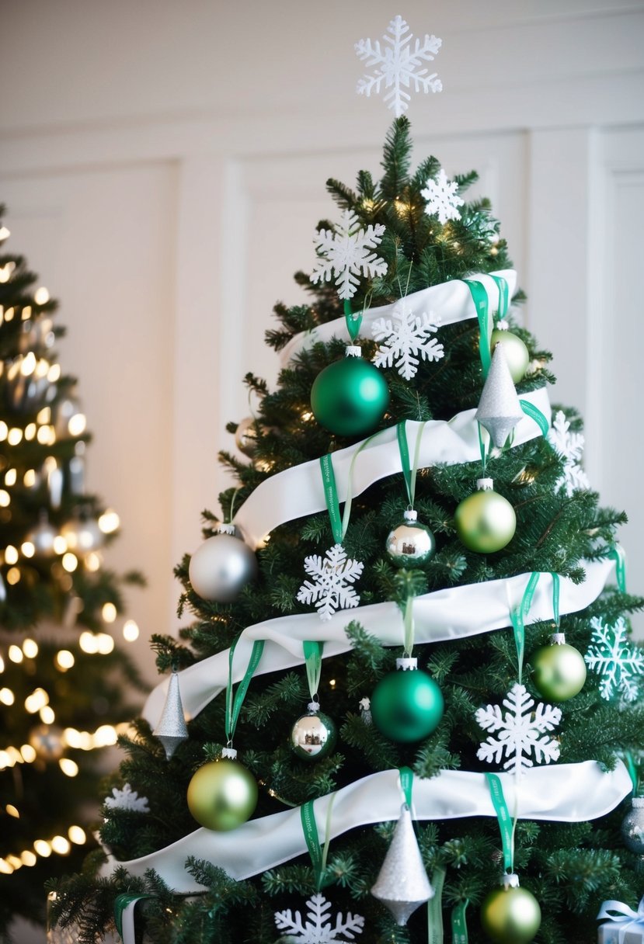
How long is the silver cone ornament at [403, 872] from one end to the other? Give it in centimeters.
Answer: 13.5cm.
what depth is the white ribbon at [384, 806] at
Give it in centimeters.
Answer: 146.3cm.
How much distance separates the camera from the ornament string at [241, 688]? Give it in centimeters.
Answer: 156.8cm.
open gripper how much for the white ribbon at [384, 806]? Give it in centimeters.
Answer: 5.6cm.
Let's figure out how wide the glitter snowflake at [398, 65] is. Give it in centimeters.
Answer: 11.3cm.
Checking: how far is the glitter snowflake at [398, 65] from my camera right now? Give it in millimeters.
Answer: 1655mm.
